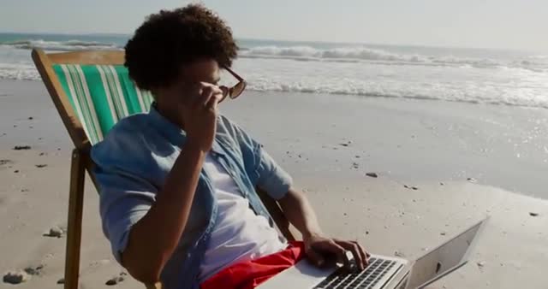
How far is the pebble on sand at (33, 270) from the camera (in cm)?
286.9
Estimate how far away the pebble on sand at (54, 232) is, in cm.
328.7
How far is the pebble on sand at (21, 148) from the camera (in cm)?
523.6
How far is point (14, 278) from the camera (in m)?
2.783
